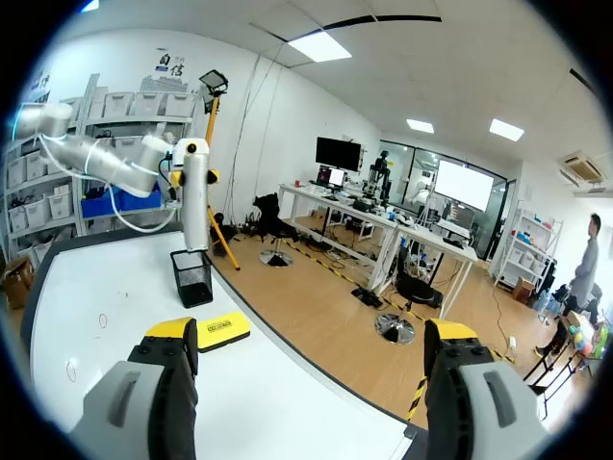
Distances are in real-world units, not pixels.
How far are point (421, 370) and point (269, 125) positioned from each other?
10.930 feet

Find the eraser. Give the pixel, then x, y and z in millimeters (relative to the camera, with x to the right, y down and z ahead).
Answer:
[217,331], at (-153, 173, 293)

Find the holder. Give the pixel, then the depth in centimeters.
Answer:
(193, 278), 34.2 centimeters

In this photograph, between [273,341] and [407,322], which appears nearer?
[273,341]

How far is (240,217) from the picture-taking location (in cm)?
287.6

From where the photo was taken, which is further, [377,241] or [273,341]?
[377,241]

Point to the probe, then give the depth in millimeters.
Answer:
(195, 206), 325 millimeters

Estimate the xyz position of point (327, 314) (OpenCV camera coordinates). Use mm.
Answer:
(170, 685, 1547)

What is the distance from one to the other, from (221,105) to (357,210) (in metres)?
2.082

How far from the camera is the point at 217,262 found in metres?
1.923

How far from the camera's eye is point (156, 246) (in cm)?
53.1

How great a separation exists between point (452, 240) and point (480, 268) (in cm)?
309.2

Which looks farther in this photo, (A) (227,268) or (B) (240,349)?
(A) (227,268)

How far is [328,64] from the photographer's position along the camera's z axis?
222.0 centimetres

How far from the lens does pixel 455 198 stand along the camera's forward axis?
160.3cm

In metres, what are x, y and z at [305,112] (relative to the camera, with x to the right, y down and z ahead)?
(-0.026, -2.022, 3.063)

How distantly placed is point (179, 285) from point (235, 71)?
9.136 ft

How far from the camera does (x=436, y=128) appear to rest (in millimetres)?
3345

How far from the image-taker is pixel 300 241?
2.905 metres

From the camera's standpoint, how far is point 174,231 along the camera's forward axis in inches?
26.01
